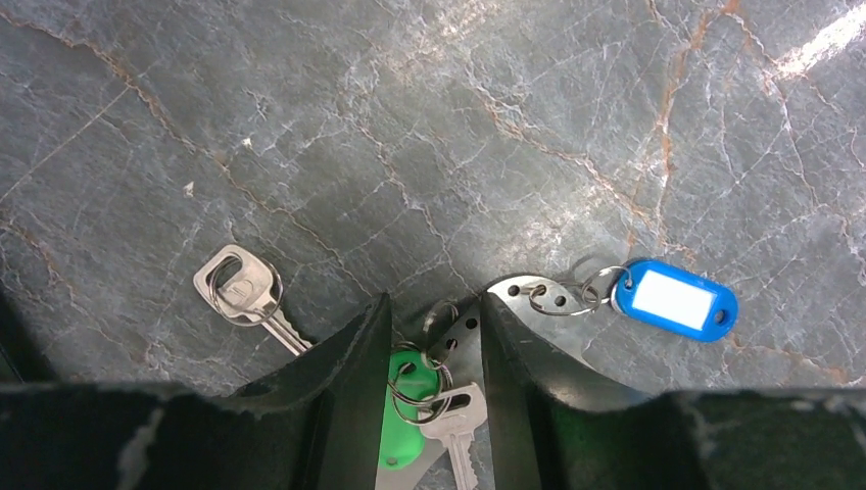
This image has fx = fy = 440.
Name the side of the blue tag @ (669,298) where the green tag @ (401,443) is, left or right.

Left

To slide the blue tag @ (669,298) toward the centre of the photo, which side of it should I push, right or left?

Right

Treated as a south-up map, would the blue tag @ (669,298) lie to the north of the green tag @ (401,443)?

No

